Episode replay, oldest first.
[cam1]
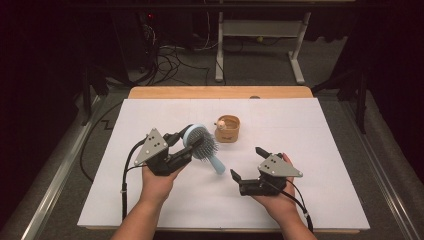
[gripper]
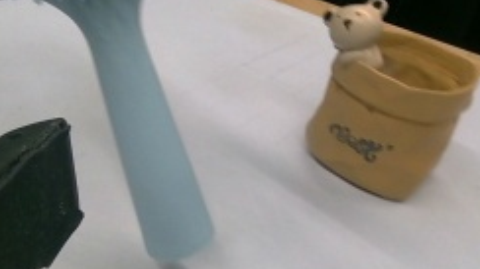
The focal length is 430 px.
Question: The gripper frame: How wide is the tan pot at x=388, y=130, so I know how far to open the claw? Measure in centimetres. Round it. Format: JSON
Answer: {"estimate_cm": 7}

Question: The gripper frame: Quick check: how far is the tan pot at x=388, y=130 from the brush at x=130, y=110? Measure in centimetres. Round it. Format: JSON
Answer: {"estimate_cm": 14}

